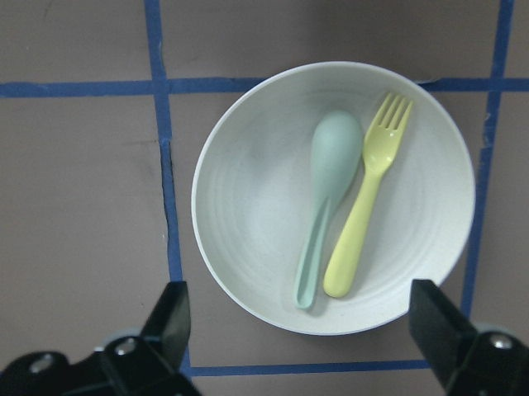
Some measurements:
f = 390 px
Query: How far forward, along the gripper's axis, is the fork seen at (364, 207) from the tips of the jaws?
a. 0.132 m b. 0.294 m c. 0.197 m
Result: a
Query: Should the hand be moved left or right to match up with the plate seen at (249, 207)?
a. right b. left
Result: b
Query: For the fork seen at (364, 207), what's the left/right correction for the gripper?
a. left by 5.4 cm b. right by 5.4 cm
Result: b
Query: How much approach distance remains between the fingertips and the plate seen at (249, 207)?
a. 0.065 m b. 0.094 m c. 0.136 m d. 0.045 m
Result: c
